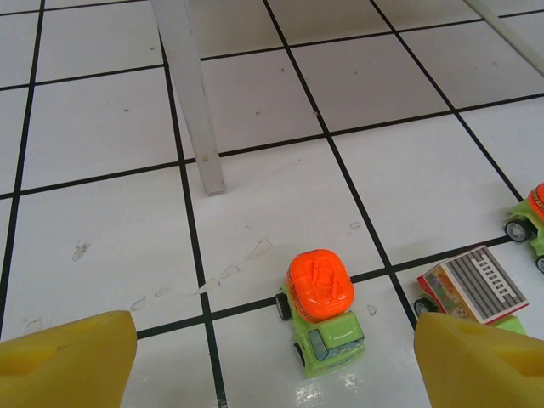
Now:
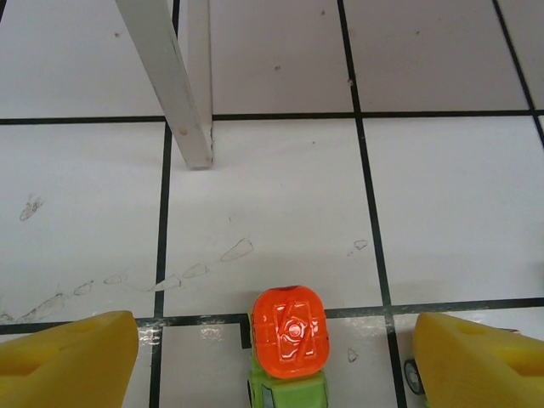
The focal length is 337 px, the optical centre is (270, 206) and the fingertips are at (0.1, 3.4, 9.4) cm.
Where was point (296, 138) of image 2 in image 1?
[285, 159]
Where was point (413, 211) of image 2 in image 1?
[388, 193]
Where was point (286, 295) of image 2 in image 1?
[312, 254]
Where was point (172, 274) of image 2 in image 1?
[211, 278]
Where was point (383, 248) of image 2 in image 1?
[373, 225]
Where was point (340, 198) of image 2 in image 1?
[330, 195]
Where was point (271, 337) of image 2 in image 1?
[308, 286]
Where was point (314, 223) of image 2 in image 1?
[315, 217]
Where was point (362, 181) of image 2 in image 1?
[343, 179]
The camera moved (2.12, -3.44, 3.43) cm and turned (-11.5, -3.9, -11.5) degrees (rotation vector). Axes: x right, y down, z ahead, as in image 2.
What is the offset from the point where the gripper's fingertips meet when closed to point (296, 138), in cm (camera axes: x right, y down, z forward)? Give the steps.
Same point in image 1: (285, 159)
Lens distortion: small
Corrected for the turn = (285, 159) rotated by (11.5, 3.9, 11.5) degrees = (326, 94)
Parallax in y = 94 − 138 = -44 px
Pixels from centre = 94 − 206 = -112 px
Depth = (focal length × move down − pixels from centre × move ahead) ÷ parallax = (337 × (-3.44) − (-112) × 3.43) ÷ (-44) = (-1159.28 − (-384.16)) ÷ (-44) = -775.12 ÷ (-44) = 17.6 cm
Right of the camera = (x − centre x) × depth ÷ focal length = (296 − 270) × 17.6 ÷ 337 = 1.4 cm
Down from the camera = (y − centre y) × depth ÷ focal length = (138 − 206) × 17.6 ÷ 337 = -3.6 cm
From the fingertips = (right, down, depth) − fingertips = (1.4, -3.6, 17.6) − (0.1, 3.4, 9.4) = (1.3, -7.0, 8.2) cm
Would the fingertips close on that exact spot? no
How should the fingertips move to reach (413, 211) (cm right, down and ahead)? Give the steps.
Same point in image 1: (388, 193)
Lens distortion: small
Corrected for the turn = (388, 193) rotated by (11.5, 3.9, 11.5) degrees = (424, 151)
Parallax in y = 151 − 211 = -60 px
Pixels from centre = 151 − 206 = -55 px
Depth = (focal length × move down − pixels from centre × move ahead) ÷ parallax = (337 × (-3.44) − (-55) × 3.43) ÷ (-60) = (-1159.28 − (-188.65)) ÷ (-60) = -970.63 ÷ (-60) = 16.2 cm
Right of the camera = (x − centre x) × depth ÷ focal length = (413 − 270) × 16.2 ÷ 337 = 6.9 cm
Down from the camera = (y − centre y) × depth ÷ focal length = (211 − 206) × 16.2 ÷ 337 = 0.2 cm
From the fingertips = (right, down, depth) − fingertips = (6.9, 0.2, 16.2) − (0.1, 3.4, 9.4) = (6.8, -3.2, 6.8) cm
Would the fingertips close on that exact spot? no
